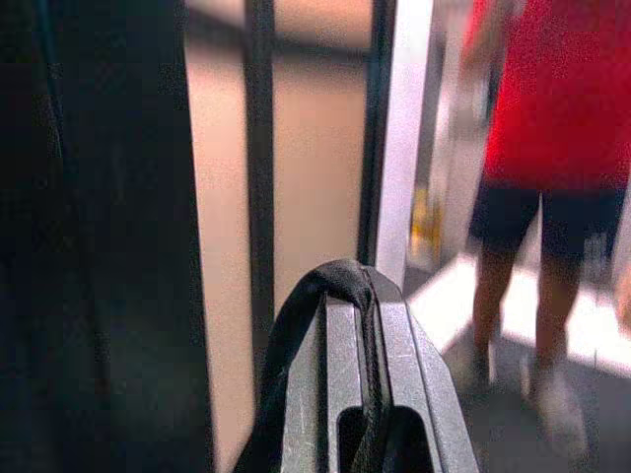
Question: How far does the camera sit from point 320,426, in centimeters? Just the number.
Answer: 6

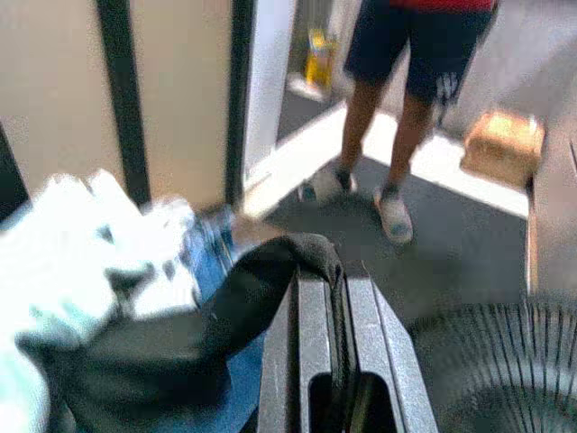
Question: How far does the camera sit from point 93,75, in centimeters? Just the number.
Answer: 67

